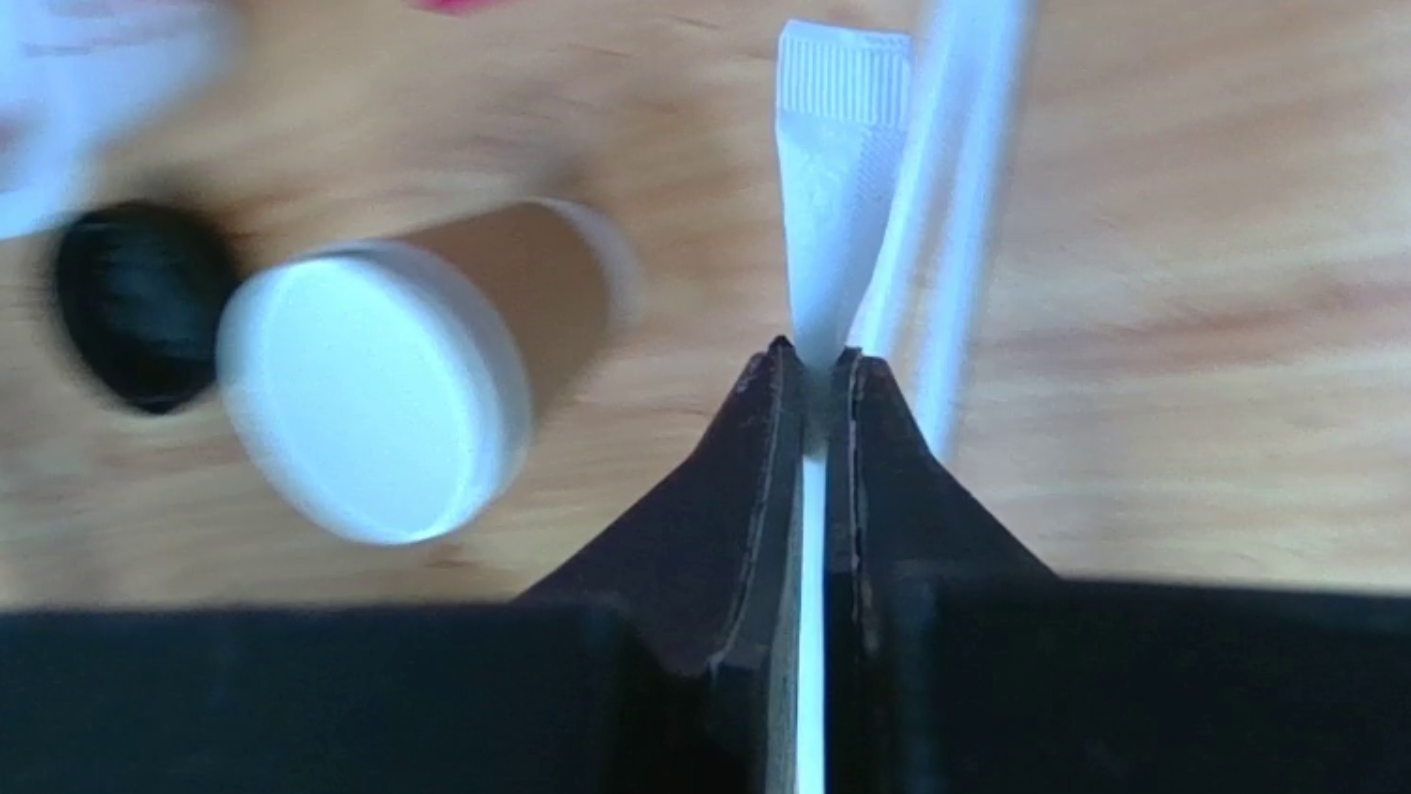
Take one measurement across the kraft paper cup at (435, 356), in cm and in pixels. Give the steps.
Physical size ≈ 8.3 cm
Endpoints: (406, 235), (473, 514)
Size in the image = √((473 - 406)² + (514 - 235)²) = 287 px
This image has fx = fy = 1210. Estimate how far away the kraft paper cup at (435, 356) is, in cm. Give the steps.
Depth = focal length × physical size / size in the image = 1210 × 8.3 / 287 = 35.0 cm
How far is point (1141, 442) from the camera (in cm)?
37.7
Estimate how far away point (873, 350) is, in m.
0.402
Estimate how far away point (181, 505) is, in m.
0.578
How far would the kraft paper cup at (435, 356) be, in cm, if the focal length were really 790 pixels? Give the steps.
Depth = focal length × physical size / size in the image = 790 × 8.3 / 287 = 22.8 cm
